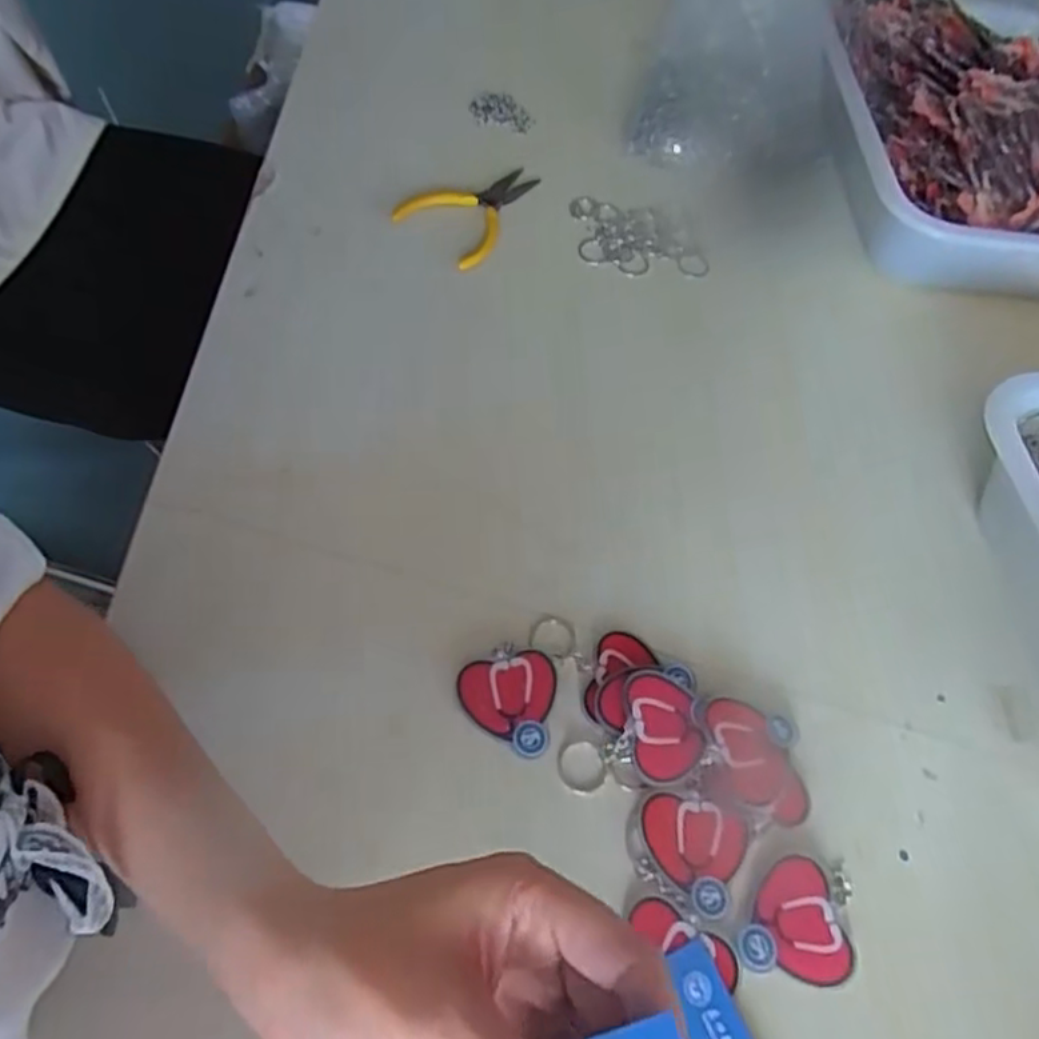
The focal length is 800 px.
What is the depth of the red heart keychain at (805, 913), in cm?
36.1
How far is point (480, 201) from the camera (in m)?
0.59
